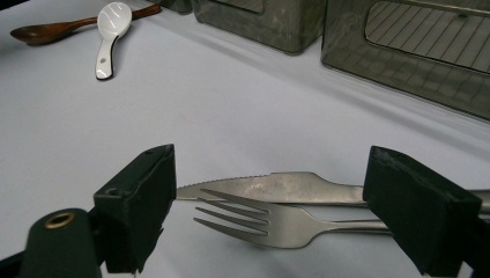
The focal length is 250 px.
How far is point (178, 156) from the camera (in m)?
0.174
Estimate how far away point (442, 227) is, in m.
0.061
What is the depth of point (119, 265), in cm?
6.2
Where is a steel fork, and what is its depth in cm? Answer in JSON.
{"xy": [288, 228], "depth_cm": 13.2}
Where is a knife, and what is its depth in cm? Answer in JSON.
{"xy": [288, 188], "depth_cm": 14.7}
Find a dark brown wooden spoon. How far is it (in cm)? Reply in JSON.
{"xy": [43, 34], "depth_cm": 30.9}
